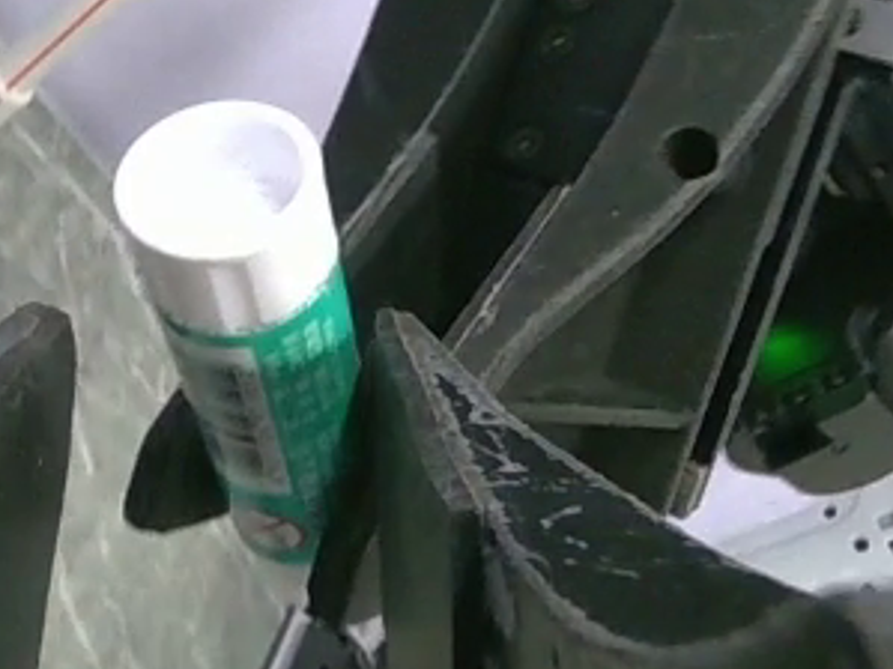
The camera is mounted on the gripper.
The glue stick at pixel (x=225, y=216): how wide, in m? About 0.018 meters.
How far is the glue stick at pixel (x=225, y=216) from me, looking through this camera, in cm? 11.4 centimeters, roughly.
